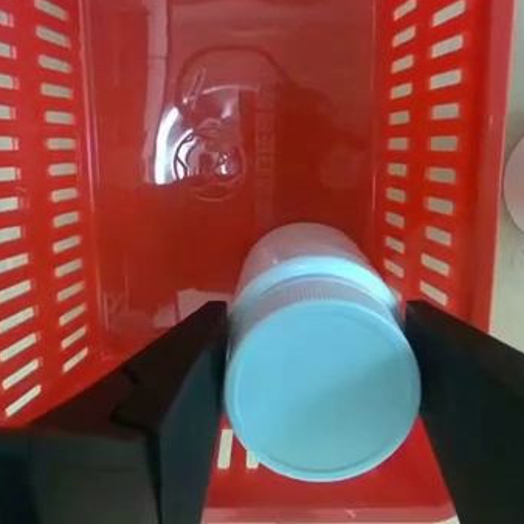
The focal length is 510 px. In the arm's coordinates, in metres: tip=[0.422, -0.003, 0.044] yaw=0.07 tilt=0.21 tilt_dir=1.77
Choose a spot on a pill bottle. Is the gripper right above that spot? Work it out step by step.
Pill bottle: pixel (318, 352)
Spot straight below the gripper: (328, 326)
Offset right in the image: about -0.003 m
Offset up in the image: about 0.003 m
Image right, in the arm's axes = (cos(yaw), sin(yaw)) = (cos(0.07), sin(0.07)) = (0.998, 0.070)
Image up, in the arm's axes = (-sin(yaw), cos(yaw)) = (-0.070, 0.998)
Move = offset right * image right + offset up * image up = -0.003 * (0.998, 0.070) + 0.003 * (-0.070, 0.998) = (-0.003, 0.003) m
Goal = tip + move = (0.422, -0.003) + (-0.003, 0.003) = (0.419, 0.000) m
Length of the move = sqrt((-0.003)^2 + 0.003^2) = 0.004 m
Lined up (within 0.02 m)? 0.004 < 0.02, so yes
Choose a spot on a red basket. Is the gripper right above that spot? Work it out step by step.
Red basket: pixel (19, 199)
Spot straight below the gripper: (328, 326)
Offset right in the image: about -0.074 m
Offset up in the image: about 0.026 m
Image right, in the arm's axes = (cos(yaw), sin(yaw)) = (cos(0.07), sin(0.07)) = (0.998, 0.070)
Image up, in the arm's axes = (-sin(yaw), cos(yaw)) = (-0.070, 0.998)
Move = offset right * image right + offset up * image up = -0.074 * (0.998, 0.070) + 0.026 * (-0.070, 0.998) = (-0.076, 0.021) m
Goal = tip + move = (0.422, -0.003) + (-0.076, 0.021) = (0.346, 0.018) m
Length of the move = sqrt((-0.076)^2 + 0.021^2) = 0.079 m
Lined up (within 0.02 m)? 0.079 >= 0.02, so no
